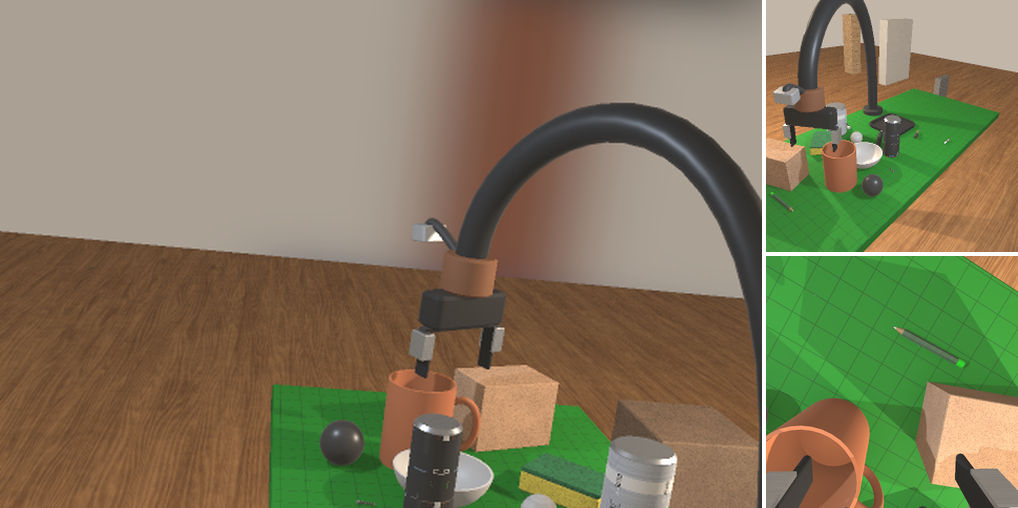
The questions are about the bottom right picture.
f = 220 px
From where this photo was taken, how far away is pixel (826,505)?
Close to 0.203 metres.
please estimate depth for the pencil seen at (931,347)
Roughly 0.262 metres.
Checking: how far is the box seen at (989,438) from my camera right now?
About 0.187 metres.
Estimate depth: the mug seen at (823,453).
Close to 0.276 metres.
From this vantage point, how far off is pixel (863,404)?
Estimated at 0.275 metres.
Q: distance between the pencil seen at (931,347) and the box seen at (989,438)?
About 0.121 metres apart.
Check whether the distance from the camera to pixel (837,454) exceeds 0.1 metres. Write 1 for yes and 0 for no.
1
